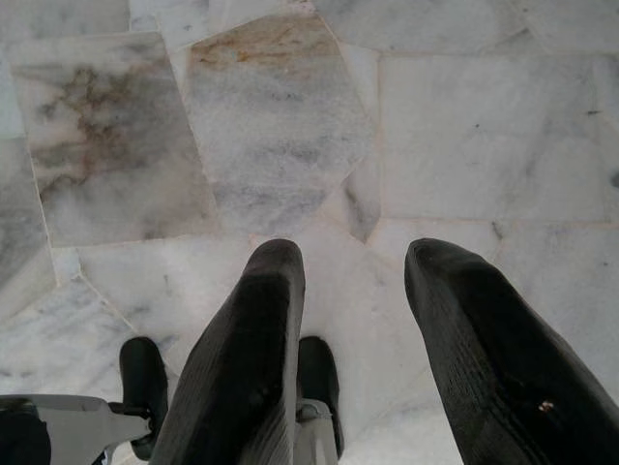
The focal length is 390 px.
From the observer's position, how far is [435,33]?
755mm

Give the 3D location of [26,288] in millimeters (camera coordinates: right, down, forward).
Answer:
(-519, 105, 715)

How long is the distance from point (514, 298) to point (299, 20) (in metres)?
0.82

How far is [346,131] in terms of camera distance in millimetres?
726

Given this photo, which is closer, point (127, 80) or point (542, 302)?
point (542, 302)

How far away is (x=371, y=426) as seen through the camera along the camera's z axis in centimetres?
64.0

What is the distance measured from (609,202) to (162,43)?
0.90 m

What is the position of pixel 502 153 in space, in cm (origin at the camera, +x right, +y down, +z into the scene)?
(35.6, -14.1, 71.1)

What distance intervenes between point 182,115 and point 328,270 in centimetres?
40.8

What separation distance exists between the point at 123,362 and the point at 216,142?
1.380 feet

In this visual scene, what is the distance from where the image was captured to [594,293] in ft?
2.19

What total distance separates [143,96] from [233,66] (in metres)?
0.19

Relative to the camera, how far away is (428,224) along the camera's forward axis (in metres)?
0.69

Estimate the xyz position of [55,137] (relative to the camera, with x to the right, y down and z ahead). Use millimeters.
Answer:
(-495, -183, 758)

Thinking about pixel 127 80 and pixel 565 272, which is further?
pixel 127 80

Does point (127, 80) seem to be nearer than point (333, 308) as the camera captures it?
No

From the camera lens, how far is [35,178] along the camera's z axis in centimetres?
74.7

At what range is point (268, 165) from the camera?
0.72m

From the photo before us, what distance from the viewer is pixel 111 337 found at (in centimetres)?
68.9

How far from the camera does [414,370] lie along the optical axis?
2.131 feet

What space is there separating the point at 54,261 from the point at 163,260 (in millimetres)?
209
